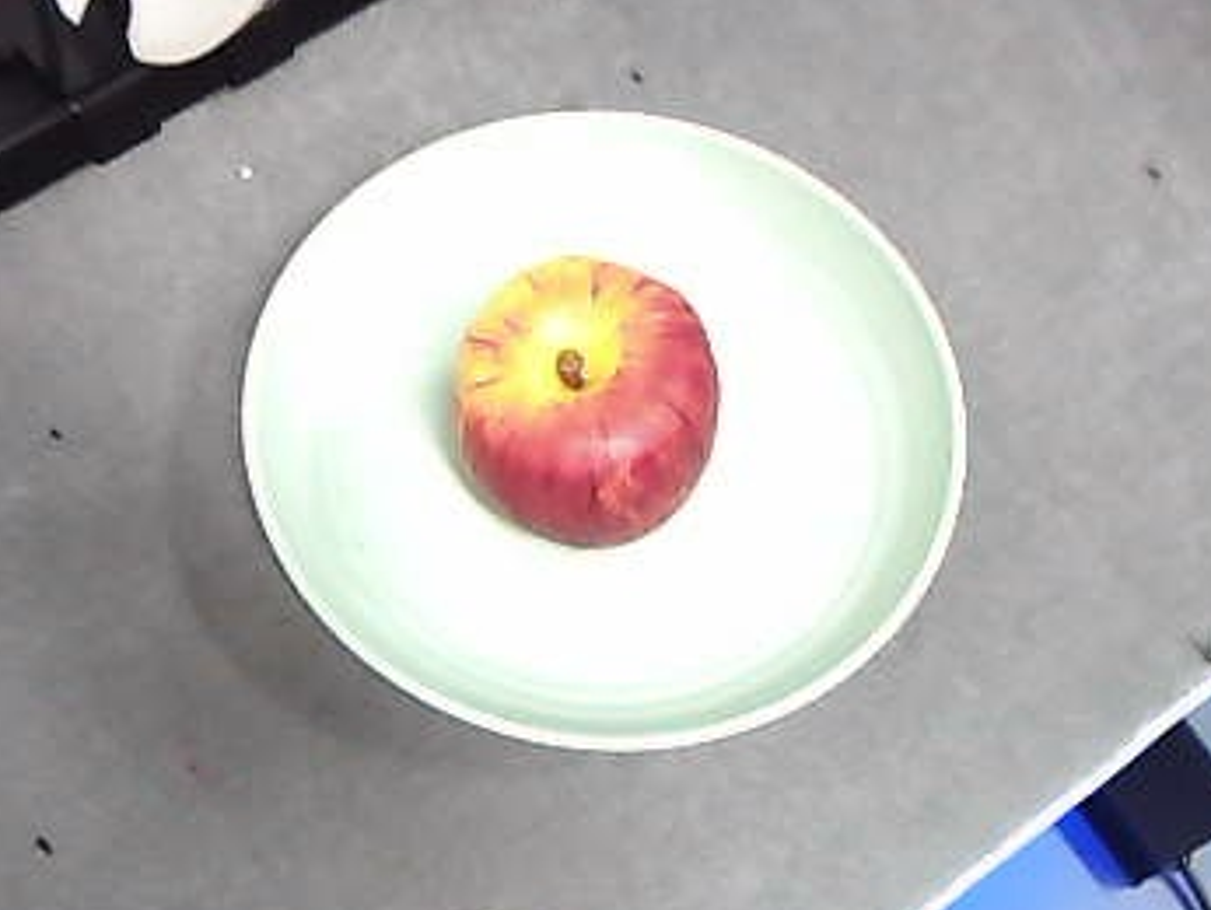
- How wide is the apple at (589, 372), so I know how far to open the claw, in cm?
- 6.7 cm.
